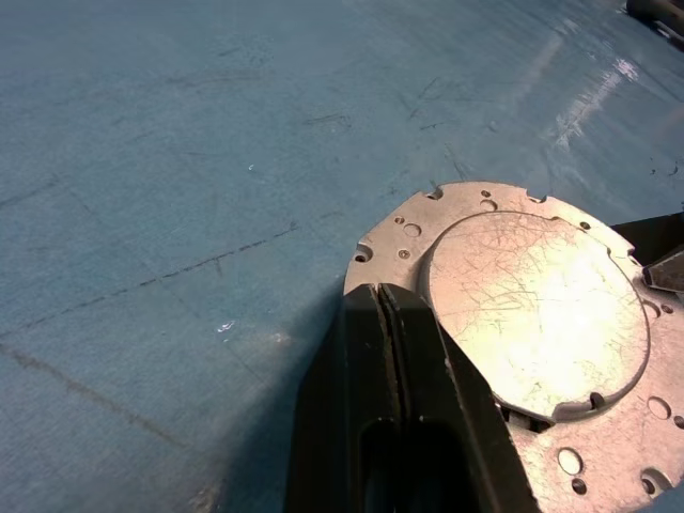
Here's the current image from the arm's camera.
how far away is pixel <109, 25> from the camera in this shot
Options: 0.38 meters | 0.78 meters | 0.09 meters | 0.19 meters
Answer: 0.19 meters
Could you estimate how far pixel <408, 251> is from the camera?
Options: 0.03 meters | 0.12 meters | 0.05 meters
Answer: 0.12 meters
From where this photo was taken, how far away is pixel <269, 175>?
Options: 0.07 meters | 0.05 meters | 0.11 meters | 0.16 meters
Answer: 0.16 meters
